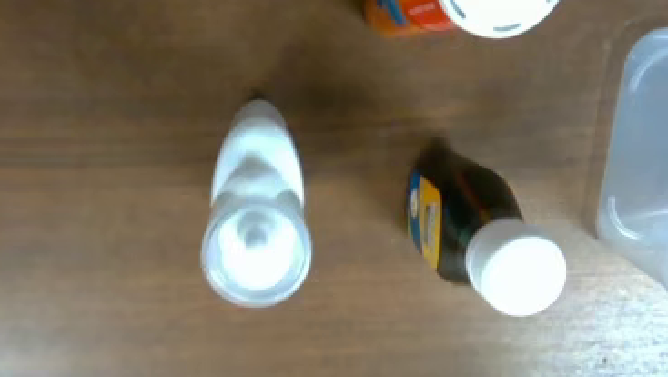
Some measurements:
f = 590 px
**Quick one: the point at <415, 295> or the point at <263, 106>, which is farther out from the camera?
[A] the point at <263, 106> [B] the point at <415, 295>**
B

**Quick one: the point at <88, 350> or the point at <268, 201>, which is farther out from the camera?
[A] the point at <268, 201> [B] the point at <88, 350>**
B

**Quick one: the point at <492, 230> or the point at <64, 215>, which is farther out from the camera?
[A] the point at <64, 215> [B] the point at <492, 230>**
A

